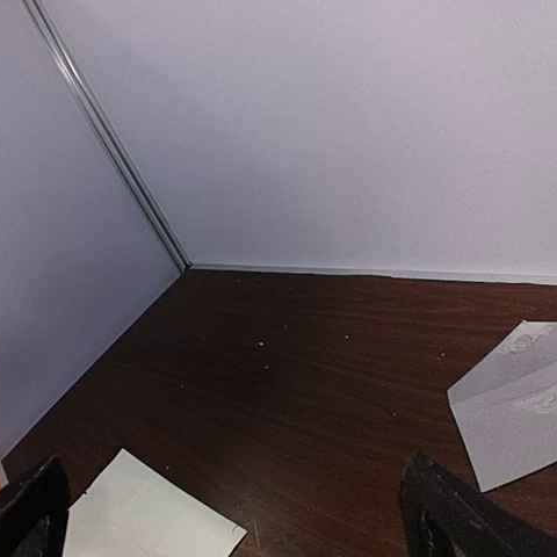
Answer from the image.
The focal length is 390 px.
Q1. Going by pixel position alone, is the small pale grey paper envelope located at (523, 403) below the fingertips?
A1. No.

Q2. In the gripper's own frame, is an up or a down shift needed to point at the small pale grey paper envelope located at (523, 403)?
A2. Move down.

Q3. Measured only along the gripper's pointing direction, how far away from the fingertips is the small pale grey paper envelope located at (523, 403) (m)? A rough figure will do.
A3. Looks like 0.18 m.

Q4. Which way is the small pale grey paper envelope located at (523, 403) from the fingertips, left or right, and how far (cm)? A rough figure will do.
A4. Maybe 30 cm to the right.

